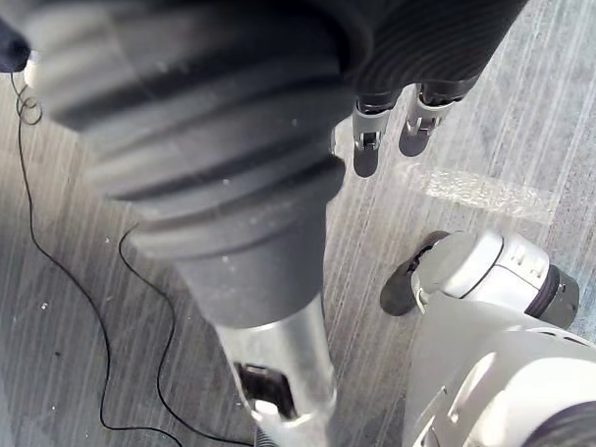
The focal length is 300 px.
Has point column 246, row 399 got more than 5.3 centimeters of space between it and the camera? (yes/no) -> Yes
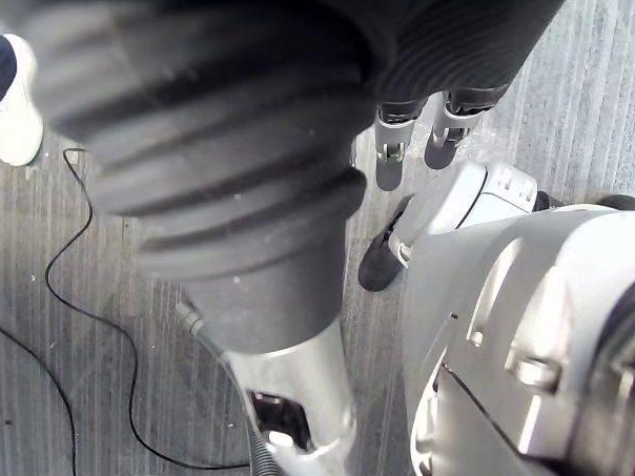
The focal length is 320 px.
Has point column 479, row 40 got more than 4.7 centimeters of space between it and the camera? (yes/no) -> Yes
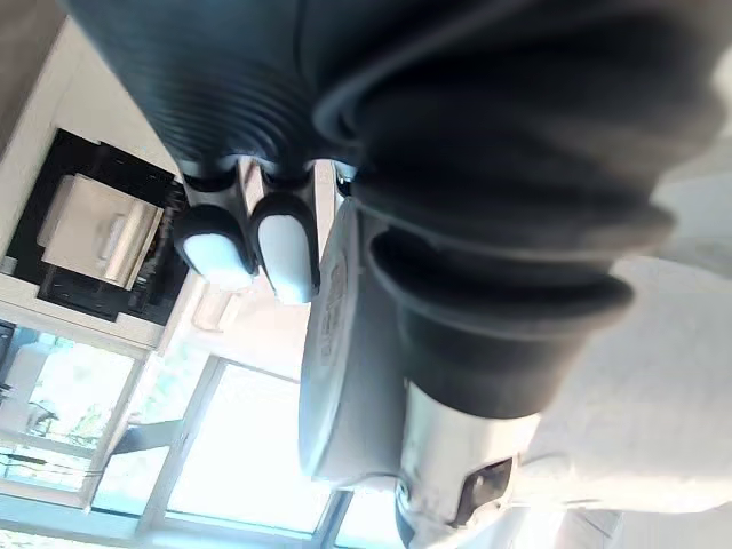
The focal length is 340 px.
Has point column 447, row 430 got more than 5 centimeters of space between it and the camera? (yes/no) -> Yes
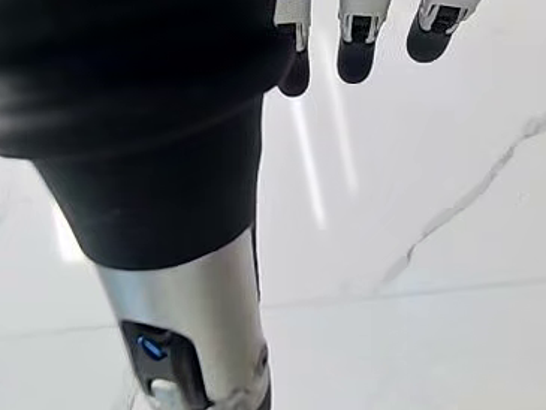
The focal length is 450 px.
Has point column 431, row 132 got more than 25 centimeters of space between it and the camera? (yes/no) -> Yes
